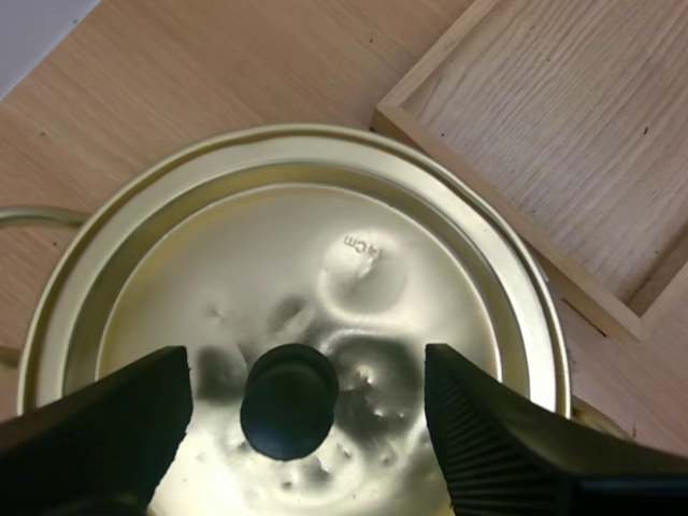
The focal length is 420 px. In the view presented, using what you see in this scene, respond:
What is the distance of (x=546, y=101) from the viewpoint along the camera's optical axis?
20.8 cm

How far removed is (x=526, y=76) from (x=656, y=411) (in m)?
0.179

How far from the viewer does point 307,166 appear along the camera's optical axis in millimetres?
138

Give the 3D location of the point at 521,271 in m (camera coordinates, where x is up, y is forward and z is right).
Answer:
(-0.006, 0.135, 0.056)

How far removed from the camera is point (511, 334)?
135 millimetres

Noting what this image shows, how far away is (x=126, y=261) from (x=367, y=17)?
0.561 feet

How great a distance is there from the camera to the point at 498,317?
13.7 cm

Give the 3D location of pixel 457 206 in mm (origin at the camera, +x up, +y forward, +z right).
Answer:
(15, 138, 35)

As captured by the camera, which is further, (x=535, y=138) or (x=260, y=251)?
(x=535, y=138)

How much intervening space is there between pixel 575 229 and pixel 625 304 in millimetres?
43

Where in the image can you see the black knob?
[288,401]

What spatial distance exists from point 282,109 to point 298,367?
0.491 feet

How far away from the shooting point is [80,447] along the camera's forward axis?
2.96 inches

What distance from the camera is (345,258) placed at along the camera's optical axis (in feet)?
0.451

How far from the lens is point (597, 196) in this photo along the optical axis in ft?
0.673

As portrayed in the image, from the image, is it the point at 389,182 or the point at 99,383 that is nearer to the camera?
the point at 99,383

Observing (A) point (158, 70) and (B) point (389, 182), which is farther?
(A) point (158, 70)

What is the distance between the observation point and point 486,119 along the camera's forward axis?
206 mm
